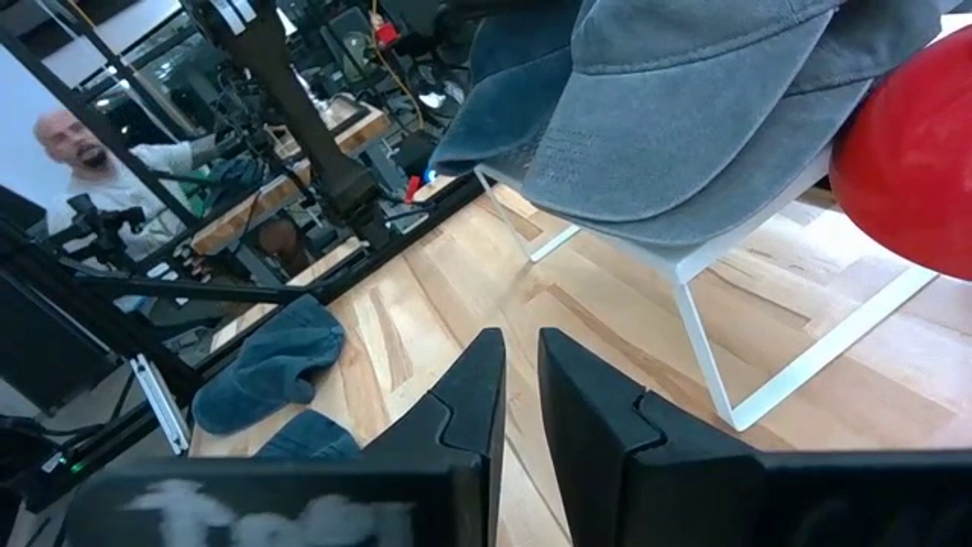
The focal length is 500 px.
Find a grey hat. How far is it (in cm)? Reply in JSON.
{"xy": [687, 63], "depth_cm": 22.3}
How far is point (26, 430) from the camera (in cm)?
73.0
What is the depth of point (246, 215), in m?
1.754
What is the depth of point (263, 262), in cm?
193.6
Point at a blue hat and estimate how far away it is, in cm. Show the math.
Pixel: (292, 348)
Edge pixels: (215, 433), (332, 316)
Apparent span = √((332 - 215)² + (433 - 316)²) = 165 px
Actual span ≈ 21.1 cm
Depth = focal length × actual span / apparent span = 500 × 21.1 / 165 = 63.9 cm
